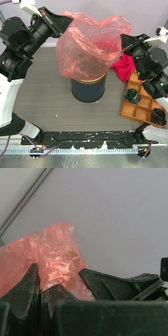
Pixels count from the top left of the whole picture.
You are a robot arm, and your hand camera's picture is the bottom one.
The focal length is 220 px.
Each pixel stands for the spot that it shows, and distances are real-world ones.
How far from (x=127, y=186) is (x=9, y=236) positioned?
586 millimetres

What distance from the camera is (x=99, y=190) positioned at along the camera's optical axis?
2.674 feet

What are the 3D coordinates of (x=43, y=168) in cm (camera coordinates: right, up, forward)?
(-16.4, 34.2, 85.9)

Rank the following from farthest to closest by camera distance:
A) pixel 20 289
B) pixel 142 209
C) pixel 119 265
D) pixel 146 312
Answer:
pixel 119 265 > pixel 142 209 > pixel 20 289 > pixel 146 312

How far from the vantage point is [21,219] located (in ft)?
3.216

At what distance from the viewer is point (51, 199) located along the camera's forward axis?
0.899m

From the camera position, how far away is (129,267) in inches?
32.42

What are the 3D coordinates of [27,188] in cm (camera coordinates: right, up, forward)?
(-24.4, 27.4, 90.7)

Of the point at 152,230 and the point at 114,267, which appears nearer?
the point at 152,230

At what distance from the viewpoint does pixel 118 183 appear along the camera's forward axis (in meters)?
0.786

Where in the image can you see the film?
[52,251]

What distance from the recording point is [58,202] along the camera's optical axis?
0.889 m

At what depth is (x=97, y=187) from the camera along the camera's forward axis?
81.8 cm

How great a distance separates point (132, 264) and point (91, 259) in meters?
0.152

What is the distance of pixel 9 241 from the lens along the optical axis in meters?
1.020

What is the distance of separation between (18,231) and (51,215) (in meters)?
0.196

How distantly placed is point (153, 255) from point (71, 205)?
0.350 meters

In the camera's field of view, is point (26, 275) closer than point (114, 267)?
Yes
